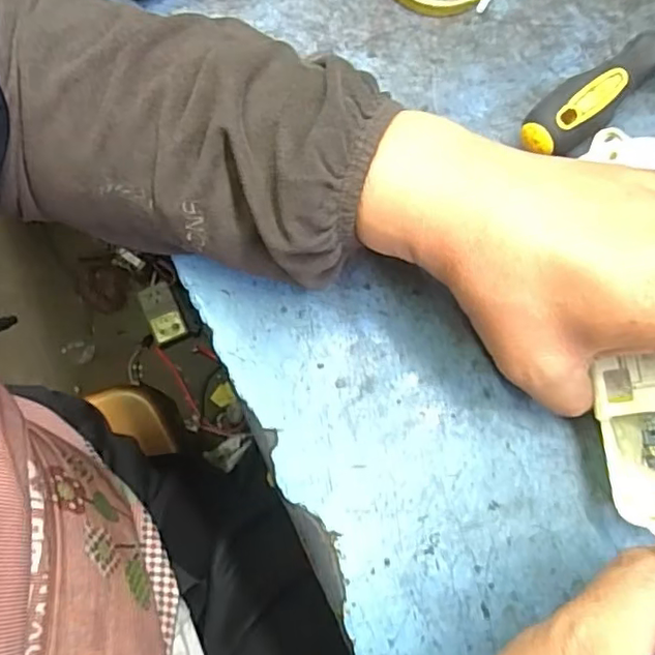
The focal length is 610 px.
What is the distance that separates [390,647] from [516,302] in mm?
155

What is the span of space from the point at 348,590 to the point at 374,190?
6.75 inches

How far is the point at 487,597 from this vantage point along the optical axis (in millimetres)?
280

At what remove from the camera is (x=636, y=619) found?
0.699 ft

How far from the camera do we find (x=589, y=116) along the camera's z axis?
0.31 meters

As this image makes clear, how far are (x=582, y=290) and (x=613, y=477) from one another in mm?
103

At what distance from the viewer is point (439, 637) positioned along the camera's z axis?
274 millimetres

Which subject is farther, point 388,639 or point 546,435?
point 546,435

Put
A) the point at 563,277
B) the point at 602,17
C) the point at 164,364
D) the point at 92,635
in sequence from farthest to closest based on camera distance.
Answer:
the point at 164,364
the point at 602,17
the point at 92,635
the point at 563,277

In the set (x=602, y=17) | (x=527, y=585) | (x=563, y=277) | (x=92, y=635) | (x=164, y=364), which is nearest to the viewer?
(x=563, y=277)

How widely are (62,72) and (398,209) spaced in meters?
0.15

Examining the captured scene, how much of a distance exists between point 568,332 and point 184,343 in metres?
0.98

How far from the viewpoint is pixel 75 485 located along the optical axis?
1.172 feet

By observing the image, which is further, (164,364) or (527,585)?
(164,364)

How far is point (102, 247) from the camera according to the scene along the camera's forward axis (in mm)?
1176

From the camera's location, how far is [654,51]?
333 mm

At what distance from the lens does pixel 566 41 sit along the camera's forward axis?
36.3 centimetres

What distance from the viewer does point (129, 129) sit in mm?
250

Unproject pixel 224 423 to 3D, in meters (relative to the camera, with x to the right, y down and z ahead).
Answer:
(-0.182, 0.165, 1.098)

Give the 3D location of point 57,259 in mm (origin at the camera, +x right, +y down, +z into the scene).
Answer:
(-523, -136, 1177)

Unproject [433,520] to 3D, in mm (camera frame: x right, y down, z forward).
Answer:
(48, 86, 287)

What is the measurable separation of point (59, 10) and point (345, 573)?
277 millimetres

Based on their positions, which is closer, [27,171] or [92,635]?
[27,171]
